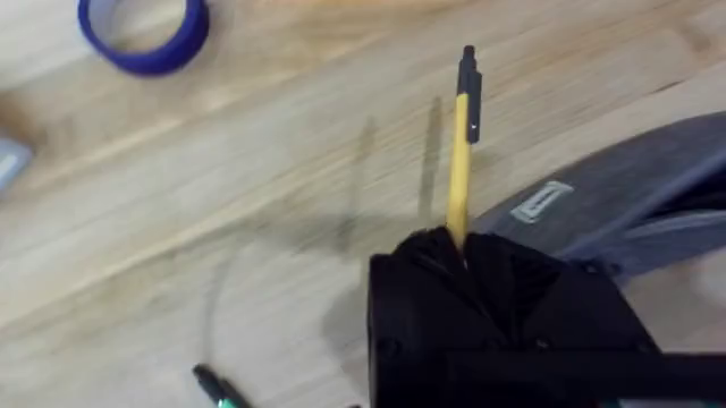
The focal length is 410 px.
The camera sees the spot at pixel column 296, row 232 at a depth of 33.2cm.
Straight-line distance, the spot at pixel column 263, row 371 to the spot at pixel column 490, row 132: 26.2cm.
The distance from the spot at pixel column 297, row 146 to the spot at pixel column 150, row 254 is 14.7cm.
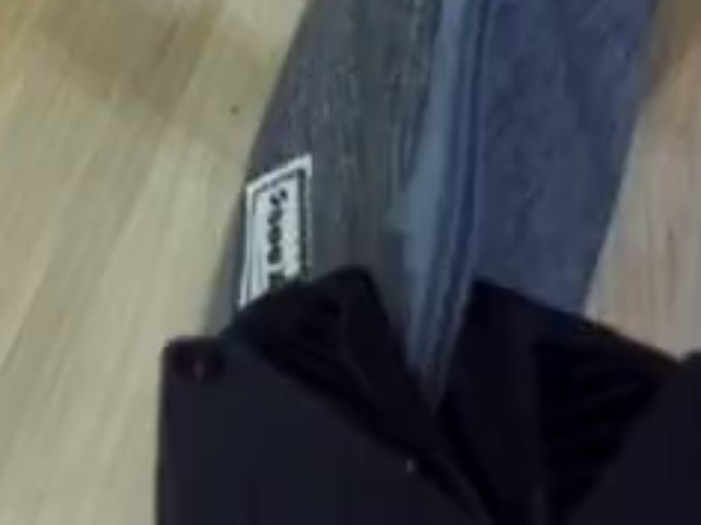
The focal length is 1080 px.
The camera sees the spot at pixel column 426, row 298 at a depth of 17.5cm.
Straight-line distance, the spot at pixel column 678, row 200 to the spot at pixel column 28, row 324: 17.2cm.
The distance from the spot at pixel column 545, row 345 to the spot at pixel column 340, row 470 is 4.6cm.
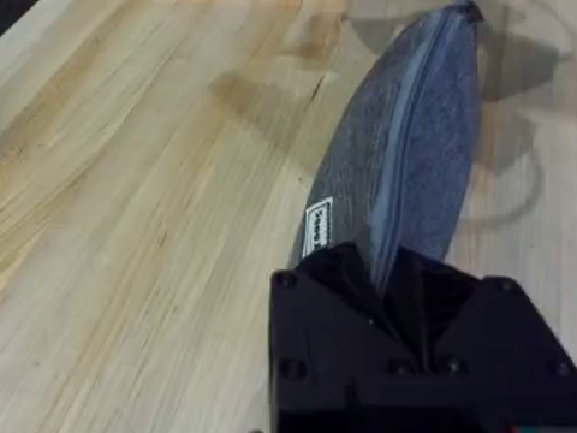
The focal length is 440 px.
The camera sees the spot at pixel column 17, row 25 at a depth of 41.8cm.
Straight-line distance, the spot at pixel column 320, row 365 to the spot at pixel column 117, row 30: 40.8cm.
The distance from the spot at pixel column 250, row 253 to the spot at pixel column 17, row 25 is 35.2cm.
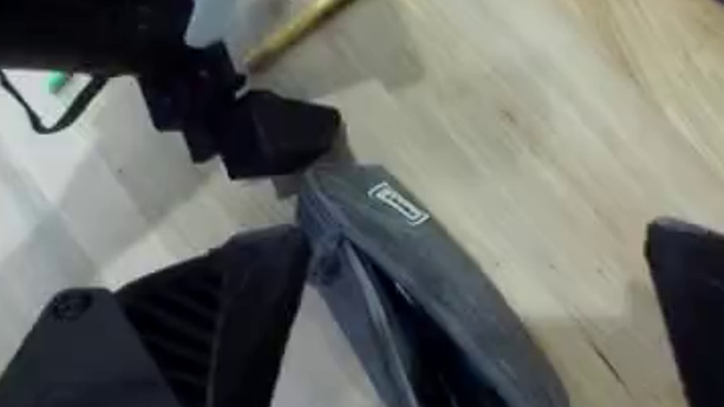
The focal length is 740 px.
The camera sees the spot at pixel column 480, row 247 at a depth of 48.8cm.
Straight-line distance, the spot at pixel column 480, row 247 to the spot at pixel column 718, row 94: 19.2cm.
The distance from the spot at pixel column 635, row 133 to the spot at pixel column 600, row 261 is 9.0cm.
